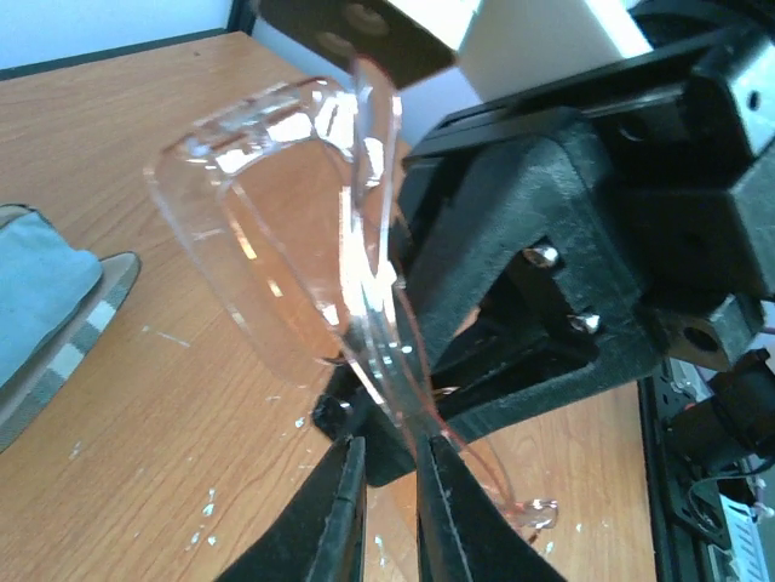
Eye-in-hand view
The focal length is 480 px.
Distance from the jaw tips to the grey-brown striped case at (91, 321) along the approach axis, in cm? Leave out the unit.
15.5

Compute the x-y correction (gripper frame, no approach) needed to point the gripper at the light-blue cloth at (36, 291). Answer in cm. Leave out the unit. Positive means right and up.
-21.8, -4.9

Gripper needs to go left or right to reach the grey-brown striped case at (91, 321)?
left

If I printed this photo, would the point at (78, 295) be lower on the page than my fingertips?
no

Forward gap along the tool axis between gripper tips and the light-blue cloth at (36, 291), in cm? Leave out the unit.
18.9

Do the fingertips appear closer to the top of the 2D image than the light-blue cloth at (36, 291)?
no

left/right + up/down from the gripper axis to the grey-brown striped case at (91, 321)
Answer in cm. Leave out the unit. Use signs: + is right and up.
-16.4, -5.1

